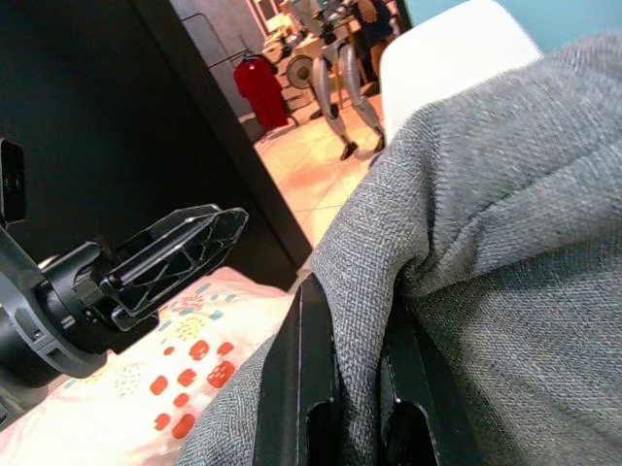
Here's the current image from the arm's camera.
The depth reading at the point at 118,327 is 0.175 m.
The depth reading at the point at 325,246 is 0.086 m.
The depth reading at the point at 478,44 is 0.767 m.
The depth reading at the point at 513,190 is 0.071 m.
